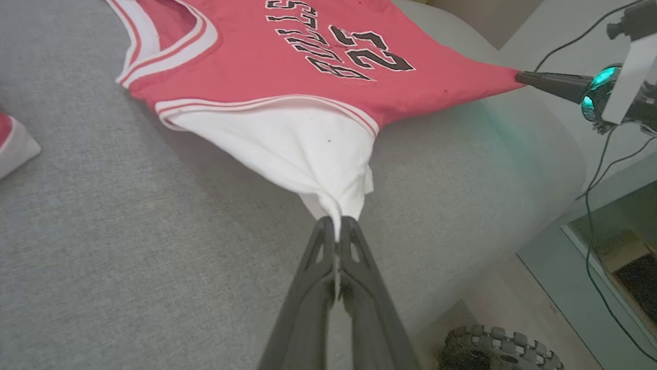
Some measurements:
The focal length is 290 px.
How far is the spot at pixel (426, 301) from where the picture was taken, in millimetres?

250

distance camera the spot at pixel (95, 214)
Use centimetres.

16.7

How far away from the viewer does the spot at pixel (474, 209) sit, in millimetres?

321

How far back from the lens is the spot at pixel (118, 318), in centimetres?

15.0

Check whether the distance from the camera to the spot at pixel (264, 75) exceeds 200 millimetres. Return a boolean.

true

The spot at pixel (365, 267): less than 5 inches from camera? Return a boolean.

true

